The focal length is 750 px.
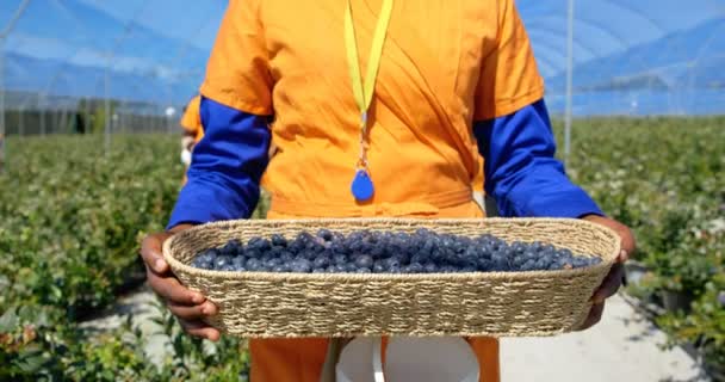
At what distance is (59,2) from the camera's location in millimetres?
17297

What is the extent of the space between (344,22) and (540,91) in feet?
1.43

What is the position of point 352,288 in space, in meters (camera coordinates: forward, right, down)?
(1.01, -0.01, 0.13)

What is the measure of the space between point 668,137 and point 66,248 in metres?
9.60

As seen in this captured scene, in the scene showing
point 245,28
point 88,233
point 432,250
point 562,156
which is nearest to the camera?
point 432,250

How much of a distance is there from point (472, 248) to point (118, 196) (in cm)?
515

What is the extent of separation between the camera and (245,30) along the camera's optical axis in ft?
4.62

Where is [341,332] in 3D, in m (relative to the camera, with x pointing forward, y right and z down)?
(1.08, -0.03, 0.20)

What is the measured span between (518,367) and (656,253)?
50.9 inches

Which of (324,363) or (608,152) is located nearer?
(324,363)

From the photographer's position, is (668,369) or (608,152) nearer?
(668,369)

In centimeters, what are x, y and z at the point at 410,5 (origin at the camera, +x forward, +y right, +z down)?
(135, 9, -34)

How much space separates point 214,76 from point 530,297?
29.8 inches

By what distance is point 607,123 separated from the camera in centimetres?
2206

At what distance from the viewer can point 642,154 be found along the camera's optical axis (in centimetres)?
984

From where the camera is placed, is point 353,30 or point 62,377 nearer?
point 353,30

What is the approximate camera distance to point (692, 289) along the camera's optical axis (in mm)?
4129

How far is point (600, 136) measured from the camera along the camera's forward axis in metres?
14.2

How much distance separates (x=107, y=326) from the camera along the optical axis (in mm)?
4645

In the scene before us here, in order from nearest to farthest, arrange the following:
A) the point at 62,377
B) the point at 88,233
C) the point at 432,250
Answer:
1. the point at 432,250
2. the point at 62,377
3. the point at 88,233

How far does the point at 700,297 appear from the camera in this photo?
4.01 m

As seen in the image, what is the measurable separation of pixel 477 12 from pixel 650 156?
340 inches

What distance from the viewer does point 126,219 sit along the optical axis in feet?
17.3
